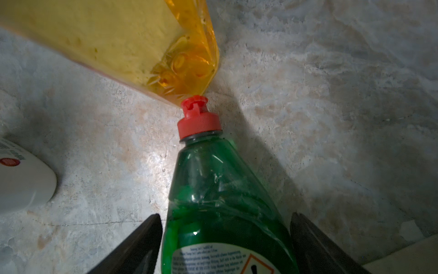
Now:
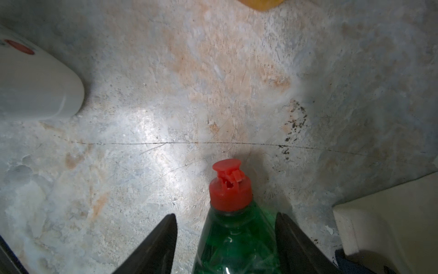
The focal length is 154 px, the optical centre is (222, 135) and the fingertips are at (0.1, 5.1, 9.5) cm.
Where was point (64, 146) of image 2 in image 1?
[38, 228]
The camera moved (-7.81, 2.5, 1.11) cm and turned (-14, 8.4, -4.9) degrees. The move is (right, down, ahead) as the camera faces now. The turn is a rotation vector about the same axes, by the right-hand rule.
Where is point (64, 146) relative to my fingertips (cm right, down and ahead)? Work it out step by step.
Same point in image 1: (38, 228)
Lens distortion: small
Corrected for the turn = (38, 228) rotated by (14, -8.4, 4.9) degrees = (-9, 178)
Shift in x = -9 - 64 = -73 px
Pixels from centre = -9 - 222 = -231 px
Depth = (focal length * move right - pixels from centre * move ahead) / shift = (154 * (-7.81) - (-231) * 1.11) / (-73) = (-1202.74 - (-256.41)) / (-73) = -946.33 / (-73) = 13.0 cm
Right of the camera = (x - centre x) * depth / focal length = (64 - 222) * 13.0 / 154 = -13.3 cm
Down from the camera = (y - centre y) * depth / focal length = (146 - 135) * 13.0 / 154 = 0.9 cm
Offset = (right, down, depth) - fingertips = (-13.3, 0.9, 13.0) - (0.1, 5.1, 9.5) = (-13.4, -4.2, 3.5) cm
Between the fingers? no
